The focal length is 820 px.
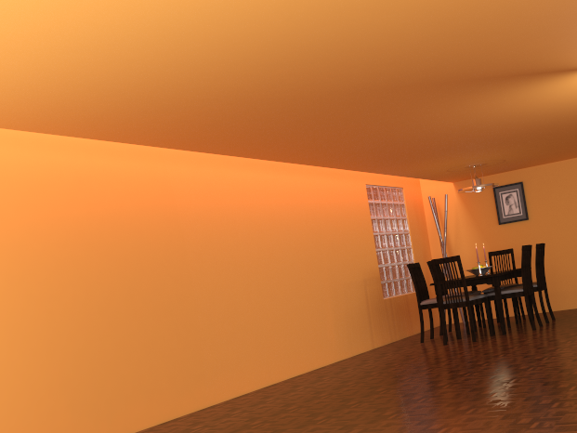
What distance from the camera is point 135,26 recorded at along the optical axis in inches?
116

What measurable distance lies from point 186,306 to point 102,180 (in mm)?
1078

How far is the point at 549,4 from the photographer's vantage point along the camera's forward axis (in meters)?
3.35

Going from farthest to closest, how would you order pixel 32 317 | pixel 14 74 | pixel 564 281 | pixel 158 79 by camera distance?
pixel 564 281
pixel 32 317
pixel 158 79
pixel 14 74

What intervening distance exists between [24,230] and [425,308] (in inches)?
177

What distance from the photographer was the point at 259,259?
6710mm

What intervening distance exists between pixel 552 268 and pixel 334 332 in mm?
3267

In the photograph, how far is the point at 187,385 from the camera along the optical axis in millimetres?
5622

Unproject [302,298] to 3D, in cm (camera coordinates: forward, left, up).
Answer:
(720, -12, -72)

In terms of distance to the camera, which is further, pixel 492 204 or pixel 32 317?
pixel 492 204

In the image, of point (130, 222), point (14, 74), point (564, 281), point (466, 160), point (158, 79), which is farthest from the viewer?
point (564, 281)

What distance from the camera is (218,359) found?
5.98 meters

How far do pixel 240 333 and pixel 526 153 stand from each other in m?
3.72

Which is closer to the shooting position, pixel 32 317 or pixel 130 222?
pixel 32 317

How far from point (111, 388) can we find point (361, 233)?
4.05m

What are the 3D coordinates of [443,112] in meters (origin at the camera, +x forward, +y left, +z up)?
(5.38, -1.01, 0.68)

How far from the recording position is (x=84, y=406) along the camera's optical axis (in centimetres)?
479

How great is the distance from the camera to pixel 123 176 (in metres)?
5.46

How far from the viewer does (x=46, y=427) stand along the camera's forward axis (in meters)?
4.52

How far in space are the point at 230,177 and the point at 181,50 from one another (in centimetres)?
329

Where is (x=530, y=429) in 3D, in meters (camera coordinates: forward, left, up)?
(3.32, -1.00, -0.88)

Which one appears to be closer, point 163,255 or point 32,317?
point 32,317

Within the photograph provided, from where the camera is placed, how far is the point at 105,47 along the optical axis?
3128 mm
